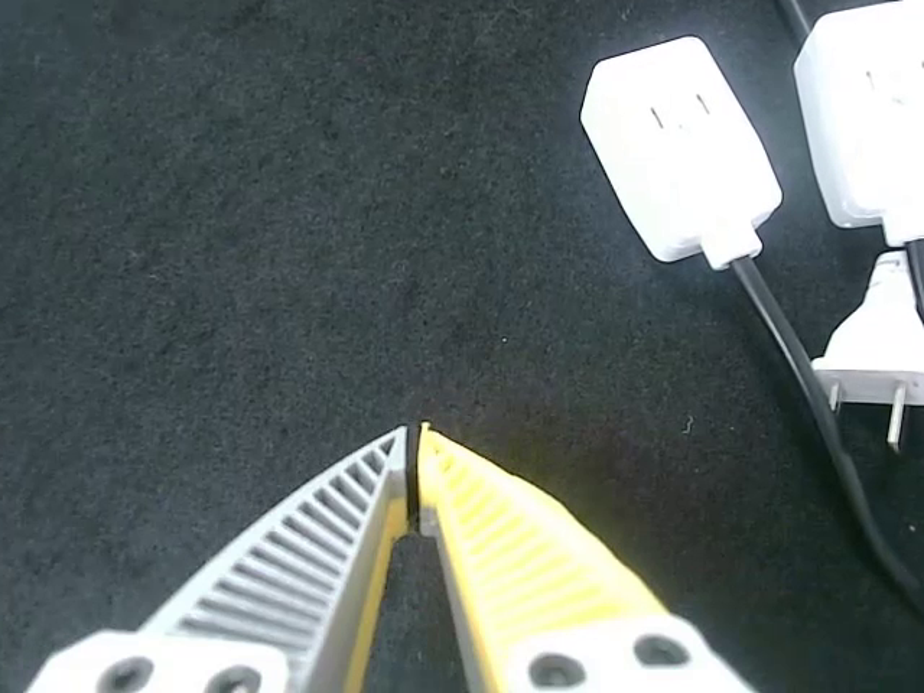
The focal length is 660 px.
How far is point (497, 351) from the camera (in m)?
0.16
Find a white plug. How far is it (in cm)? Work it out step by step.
Pixel: (674, 140)
Endpoints: (631, 53), (733, 258)
Span in pixels = √((733 − 631)² + (258 − 53)²) = 229 px
Actual span ≈ 5.5 cm
Distance from the camera = focal length × actual span ÷ span in pixels = 660 × 5.5 ÷ 229 = 15.9 cm
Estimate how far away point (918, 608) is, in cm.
14.4
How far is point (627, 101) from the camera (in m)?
0.15
